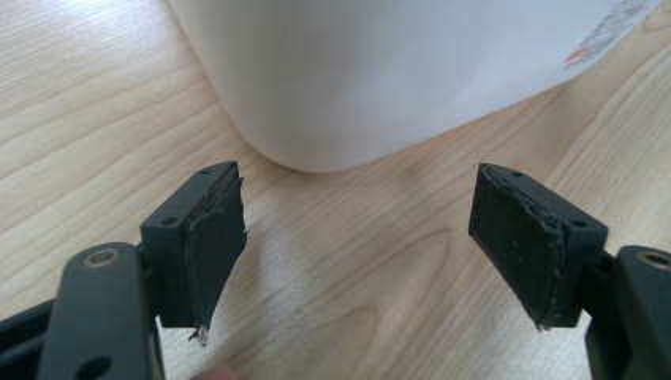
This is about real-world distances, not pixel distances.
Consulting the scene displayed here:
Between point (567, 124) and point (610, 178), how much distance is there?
29 millimetres

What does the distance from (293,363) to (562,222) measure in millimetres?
80

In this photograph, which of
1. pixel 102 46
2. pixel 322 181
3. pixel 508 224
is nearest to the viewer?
pixel 508 224

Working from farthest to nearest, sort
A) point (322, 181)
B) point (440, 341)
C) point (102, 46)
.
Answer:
point (102, 46) > point (322, 181) > point (440, 341)

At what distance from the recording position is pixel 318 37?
0.071 metres

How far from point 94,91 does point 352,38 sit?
122 mm

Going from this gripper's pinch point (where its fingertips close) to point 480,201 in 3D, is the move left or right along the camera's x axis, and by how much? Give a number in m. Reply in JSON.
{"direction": "right", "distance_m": 0.037}

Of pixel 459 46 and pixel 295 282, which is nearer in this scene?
pixel 459 46

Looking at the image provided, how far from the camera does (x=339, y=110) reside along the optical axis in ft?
0.307

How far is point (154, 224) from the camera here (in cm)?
6.7

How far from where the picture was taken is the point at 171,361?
0.098 metres

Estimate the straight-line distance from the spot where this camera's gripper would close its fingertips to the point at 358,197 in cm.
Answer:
2.2

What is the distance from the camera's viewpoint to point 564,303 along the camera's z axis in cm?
7.4

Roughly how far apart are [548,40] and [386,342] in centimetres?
11.1

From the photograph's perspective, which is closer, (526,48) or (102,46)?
(526,48)

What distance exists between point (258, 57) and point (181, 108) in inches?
2.98

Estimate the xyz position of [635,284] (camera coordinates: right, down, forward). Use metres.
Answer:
(0.053, 0.017, 0.060)

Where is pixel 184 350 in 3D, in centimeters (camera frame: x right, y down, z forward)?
(-4.4, 4.7, 10.0)

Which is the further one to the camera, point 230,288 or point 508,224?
point 230,288

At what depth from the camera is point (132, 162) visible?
12.6 centimetres

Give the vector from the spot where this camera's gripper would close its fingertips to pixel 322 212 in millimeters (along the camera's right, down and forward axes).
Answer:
(-10, 13, 16)

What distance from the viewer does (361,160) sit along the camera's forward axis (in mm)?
128

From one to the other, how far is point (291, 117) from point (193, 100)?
0.223 ft

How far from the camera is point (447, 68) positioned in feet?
0.322

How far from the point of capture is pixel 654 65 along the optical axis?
7.08 inches

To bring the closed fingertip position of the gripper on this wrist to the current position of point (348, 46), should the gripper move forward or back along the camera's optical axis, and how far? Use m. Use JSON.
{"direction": "back", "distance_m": 0.034}

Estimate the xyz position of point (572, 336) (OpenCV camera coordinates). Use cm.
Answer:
(7.6, 4.7, 11.0)
